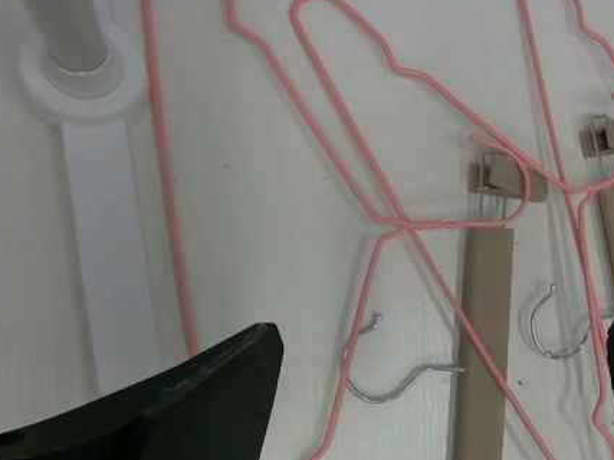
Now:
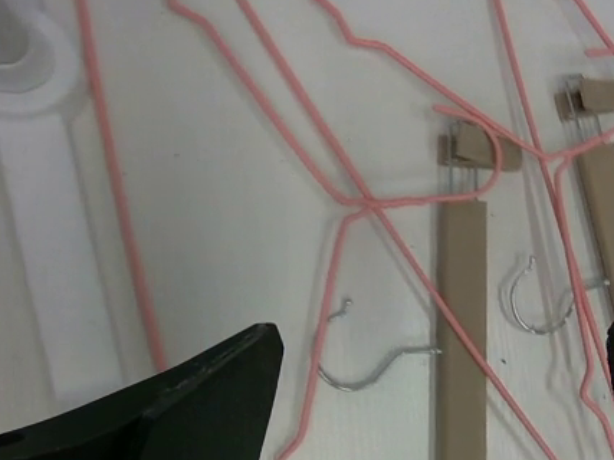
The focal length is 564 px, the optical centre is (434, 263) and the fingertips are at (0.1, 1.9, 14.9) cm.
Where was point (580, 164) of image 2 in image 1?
[601, 199]
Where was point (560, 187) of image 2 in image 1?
[582, 220]
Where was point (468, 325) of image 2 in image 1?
[490, 345]
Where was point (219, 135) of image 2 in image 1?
[267, 150]
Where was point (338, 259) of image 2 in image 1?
[371, 275]
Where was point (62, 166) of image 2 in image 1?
[121, 170]
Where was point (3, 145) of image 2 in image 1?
[69, 148]
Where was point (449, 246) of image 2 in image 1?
[476, 269]
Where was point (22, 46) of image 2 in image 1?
[99, 58]
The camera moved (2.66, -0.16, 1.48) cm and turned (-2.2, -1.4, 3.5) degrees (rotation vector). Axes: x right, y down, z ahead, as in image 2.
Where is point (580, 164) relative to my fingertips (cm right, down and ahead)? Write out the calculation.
Match in image 1: (601, 199)
Lens distortion: small
Without the rotation = (601, 199) rotated by (2.2, 1.4, -3.5) degrees = (612, 166)
Disparity in x = 612 - 580 = 32 px
Pixels from centre = 612 - 434 = 178 px
Depth = (focal length · move right - pixels from centre · move ahead) / disparity = (564 · 2.66 - 178 · 1.48) / 32 = (1500.24 - 263.44) / 32 = 1236.8 / 32 = 38.6 cm
Right of the camera = (x - centre x) · depth / focal length = (580 - 434) · 38.6 / 564 = 10.0 cm
Down from the camera = (y - centre y) · depth / focal length = (164 - 263) · 38.6 / 564 = -6.8 cm
From the fingertips = (right, down, depth) - fingertips = (10.0, -6.8, 38.6) - (0.1, 1.9, 14.9) = (9.9, -8.7, 23.7) cm
Is that point where the fingertips would close? no
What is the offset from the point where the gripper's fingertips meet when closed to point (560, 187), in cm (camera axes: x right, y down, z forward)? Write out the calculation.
Match in image 1: (582, 220)
Lens distortion: small
Without the rotation = (582, 220) rotated by (2.2, 1.4, -3.5) degrees = (594, 188)
Disparity in x = 594 - 560 = 34 px
Pixels from centre = 594 - 434 = 160 px
Depth = (focal length · move right - pixels from centre · move ahead) / disparity = (564 · 2.66 - 160 · 1.48) / 34 = (1500.24 - 236.8) / 34 = 1263.44 / 34 = 37.2 cm
Right of the camera = (x - centre x) · depth / focal length = (560 - 434) · 37.2 / 564 = 8.3 cm
Down from the camera = (y - centre y) · depth / focal length = (187 - 263) · 37.2 / 564 = -5.0 cm
From the fingertips = (right, down, depth) - fingertips = (8.3, -5.0, 37.2) - (0.1, 1.9, 14.9) = (8.2, -6.9, 22.3) cm
Is that point where the fingertips would close? no
